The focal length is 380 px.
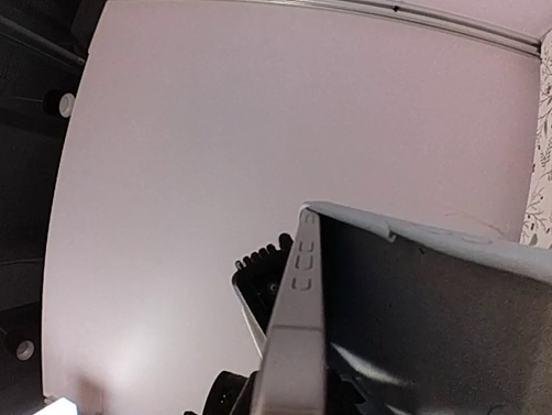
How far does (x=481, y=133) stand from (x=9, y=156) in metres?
2.73

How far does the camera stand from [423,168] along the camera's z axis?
613 mm

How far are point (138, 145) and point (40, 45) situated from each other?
6.806ft

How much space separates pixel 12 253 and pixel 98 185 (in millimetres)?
2209

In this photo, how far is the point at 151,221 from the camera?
0.71 metres

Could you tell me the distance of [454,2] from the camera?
0.53 metres

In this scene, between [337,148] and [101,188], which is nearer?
[337,148]

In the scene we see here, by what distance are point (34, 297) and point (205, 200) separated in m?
2.54

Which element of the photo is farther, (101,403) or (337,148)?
(101,403)

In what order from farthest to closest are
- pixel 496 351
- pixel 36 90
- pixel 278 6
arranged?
pixel 36 90 > pixel 278 6 > pixel 496 351

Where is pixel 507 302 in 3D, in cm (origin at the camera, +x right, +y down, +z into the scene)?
(6.4, 2.7, 8.9)

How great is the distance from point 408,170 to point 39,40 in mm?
2487

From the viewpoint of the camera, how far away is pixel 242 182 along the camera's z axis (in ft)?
2.21

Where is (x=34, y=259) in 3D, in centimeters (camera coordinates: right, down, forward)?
(-182.6, 40.4, 242.7)

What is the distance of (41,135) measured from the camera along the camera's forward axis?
2383mm

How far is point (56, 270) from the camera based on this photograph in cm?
76.0

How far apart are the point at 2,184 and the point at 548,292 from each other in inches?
113.02

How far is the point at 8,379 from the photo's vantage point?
6.362 feet

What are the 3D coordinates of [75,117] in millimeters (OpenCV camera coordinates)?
(-456, -200, 752)

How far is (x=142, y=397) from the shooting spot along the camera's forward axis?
720 millimetres

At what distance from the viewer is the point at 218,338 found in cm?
68.4

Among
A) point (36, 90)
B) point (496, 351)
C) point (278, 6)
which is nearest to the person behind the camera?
point (496, 351)

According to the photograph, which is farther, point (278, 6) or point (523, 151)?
point (278, 6)
